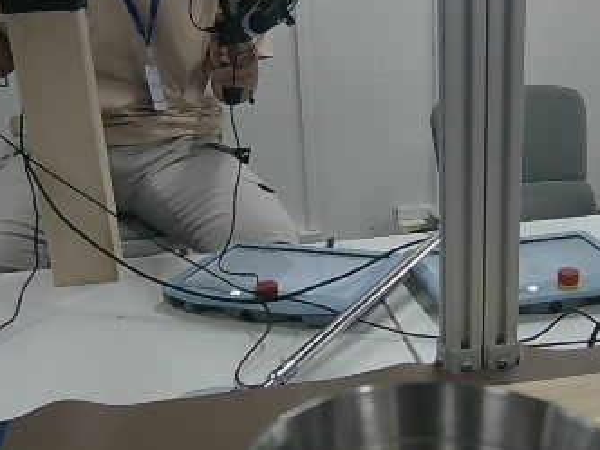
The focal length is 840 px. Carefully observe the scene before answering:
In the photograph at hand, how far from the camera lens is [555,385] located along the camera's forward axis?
64.5 centimetres

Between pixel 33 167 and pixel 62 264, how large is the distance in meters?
0.149

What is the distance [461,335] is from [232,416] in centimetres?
20.0

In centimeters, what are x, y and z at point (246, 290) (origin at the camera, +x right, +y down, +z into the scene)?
(-7.1, 8.8, 113.6)

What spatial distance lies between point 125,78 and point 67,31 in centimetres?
47.5

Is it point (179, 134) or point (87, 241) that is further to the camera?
point (179, 134)

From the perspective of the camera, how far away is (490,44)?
0.630 m

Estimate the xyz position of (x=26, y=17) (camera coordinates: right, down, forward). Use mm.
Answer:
(-368, -280, 1186)

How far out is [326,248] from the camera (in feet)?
4.243

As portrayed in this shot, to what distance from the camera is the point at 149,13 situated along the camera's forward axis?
5.424 feet

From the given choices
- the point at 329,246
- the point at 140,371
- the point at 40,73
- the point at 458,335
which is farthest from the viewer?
the point at 329,246

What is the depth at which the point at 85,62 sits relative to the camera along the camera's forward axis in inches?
47.91

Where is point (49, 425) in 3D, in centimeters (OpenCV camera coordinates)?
(-19.7, 15.9, 67.2)

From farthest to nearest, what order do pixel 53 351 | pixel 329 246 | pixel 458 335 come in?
pixel 329 246
pixel 53 351
pixel 458 335

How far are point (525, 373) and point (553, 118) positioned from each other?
1.589 meters

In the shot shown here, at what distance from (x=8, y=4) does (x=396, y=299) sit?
0.655 metres

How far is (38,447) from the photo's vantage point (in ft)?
2.113

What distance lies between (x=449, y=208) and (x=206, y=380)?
0.423 m

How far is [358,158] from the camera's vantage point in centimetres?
271.1

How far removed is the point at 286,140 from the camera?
8.715 ft

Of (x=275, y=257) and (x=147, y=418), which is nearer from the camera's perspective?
(x=147, y=418)

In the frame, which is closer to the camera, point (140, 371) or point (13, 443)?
point (13, 443)

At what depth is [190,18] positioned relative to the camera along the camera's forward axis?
1.668m
